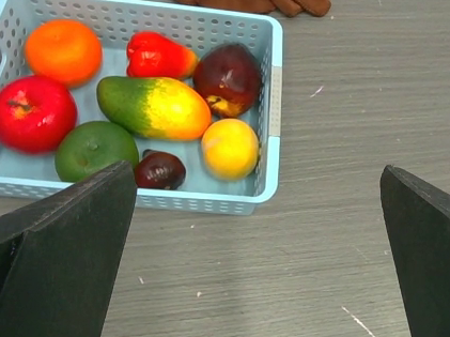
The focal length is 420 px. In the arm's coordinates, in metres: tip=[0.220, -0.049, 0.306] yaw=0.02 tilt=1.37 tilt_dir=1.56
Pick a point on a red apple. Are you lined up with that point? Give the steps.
Red apple: pixel (33, 111)
Spot straight below the gripper: (222, 282)
Offset right in the image ≈ -0.188 m
Offset up in the image ≈ 0.140 m
Image right, in the arm's axes = (cos(yaw), sin(yaw)) = (cos(0.02), sin(0.02)) = (1.000, 0.020)
Image up, in the arm's axes = (-sin(yaw), cos(yaw)) = (-0.020, 1.000)
Move = offset right × image right + offset up × image up = -0.188 × (1.000, 0.020) + 0.140 × (-0.020, 1.000) = (-0.191, 0.136) m
New position = tip + move = (0.220, -0.049) + (-0.191, 0.136) = (0.029, 0.087) m
Distance to move = √((-0.191)² + 0.136²) = 0.234 m
Lined up (within 0.02 m)? 0.234 ≥ 0.02, so no
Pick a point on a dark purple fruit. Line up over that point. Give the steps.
Dark purple fruit: pixel (159, 170)
Spot straight below the gripper: (222, 282)
Offset right in the image ≈ -0.066 m
Offset up in the image ≈ 0.094 m
Image right, in the arm's axes = (cos(yaw), sin(yaw)) = (cos(0.02), sin(0.02)) = (1.000, 0.020)
Image up, in the arm's axes = (-sin(yaw), cos(yaw)) = (-0.020, 1.000)
Move = offset right × image right + offset up × image up = -0.066 × (1.000, 0.020) + 0.094 × (-0.020, 1.000) = (-0.068, 0.093) m
New position = tip + move = (0.220, -0.049) + (-0.068, 0.093) = (0.152, 0.044) m
Distance to move = √((-0.068)² + 0.093²) = 0.115 m
Lined up already (within 0.02 m)? 0.115 ≥ 0.02, so no
